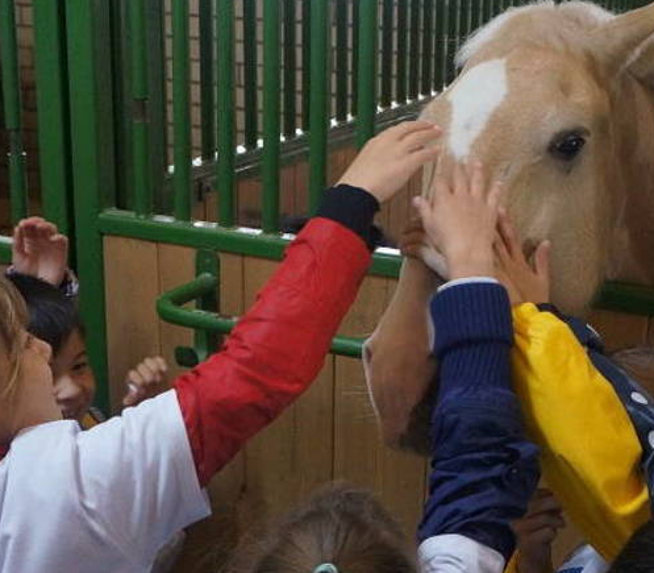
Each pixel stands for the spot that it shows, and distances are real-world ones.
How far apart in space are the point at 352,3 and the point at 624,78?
1.64 m

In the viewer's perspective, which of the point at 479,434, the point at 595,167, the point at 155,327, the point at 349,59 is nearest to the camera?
the point at 479,434

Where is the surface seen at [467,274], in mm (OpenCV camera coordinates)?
(132, -11, 1071)

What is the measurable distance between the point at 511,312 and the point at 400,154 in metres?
0.23

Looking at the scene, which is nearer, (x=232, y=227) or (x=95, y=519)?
(x=95, y=519)

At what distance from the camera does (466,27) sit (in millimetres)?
2753

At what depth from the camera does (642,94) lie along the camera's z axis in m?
1.39

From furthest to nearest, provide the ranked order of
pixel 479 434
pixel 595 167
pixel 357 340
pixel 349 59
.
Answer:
pixel 349 59 > pixel 357 340 > pixel 595 167 > pixel 479 434

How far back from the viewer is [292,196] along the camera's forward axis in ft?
8.36

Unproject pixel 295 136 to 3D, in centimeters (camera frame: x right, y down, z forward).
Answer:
(-7, -32, 245)

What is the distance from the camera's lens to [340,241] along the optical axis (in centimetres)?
114

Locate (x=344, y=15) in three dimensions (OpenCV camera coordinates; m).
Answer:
(0.04, -0.57, 2.44)

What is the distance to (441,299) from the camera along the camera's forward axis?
1056 mm

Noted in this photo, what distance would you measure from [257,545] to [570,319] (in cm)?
46

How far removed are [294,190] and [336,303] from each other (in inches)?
56.3

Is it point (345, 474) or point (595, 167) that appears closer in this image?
point (595, 167)

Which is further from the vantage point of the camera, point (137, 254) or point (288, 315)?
point (137, 254)

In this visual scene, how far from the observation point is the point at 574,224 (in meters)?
1.26

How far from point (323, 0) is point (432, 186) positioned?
419 millimetres

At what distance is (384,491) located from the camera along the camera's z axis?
1711 millimetres

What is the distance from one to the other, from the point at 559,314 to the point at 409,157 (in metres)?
0.24

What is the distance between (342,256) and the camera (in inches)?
44.9

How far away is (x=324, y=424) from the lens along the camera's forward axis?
172 cm
